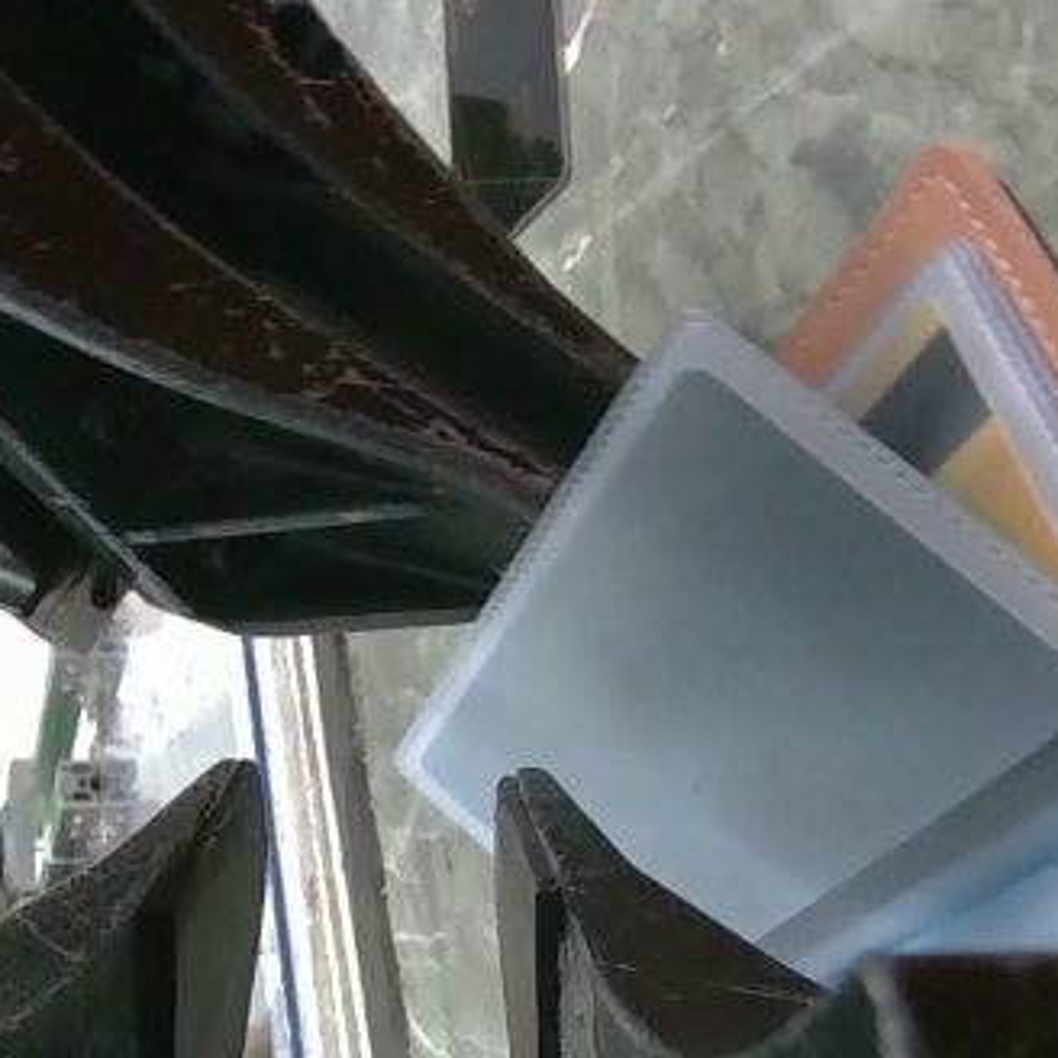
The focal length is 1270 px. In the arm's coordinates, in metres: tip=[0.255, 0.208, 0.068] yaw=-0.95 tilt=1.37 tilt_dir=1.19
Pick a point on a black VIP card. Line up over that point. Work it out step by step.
Black VIP card: at (508, 95)
Spot straight below the gripper: (613, 778)
Error right in the image ≈ -0.091 m
Error up in the image ≈ 0.140 m
Image right, in the arm's axes = (cos(yaw), sin(yaw)) = (cos(-0.95), sin(-0.95)) = (0.582, -0.813)
Image up, in the arm's axes = (-sin(yaw), cos(yaw)) = (0.813, 0.582)
Move = error right × image right + error up × image up = -0.091 × (0.582, -0.813) + 0.140 × (0.813, 0.582) = (0.061, 0.155) m
Goal = tip + move = (0.255, 0.208) + (0.061, 0.155) = (0.316, 0.363) m
Distance to move = √(0.061² + 0.155²) = 0.167 m
Lined up to begin with (within 0.02 m)? 0.167 ≥ 0.02, so no
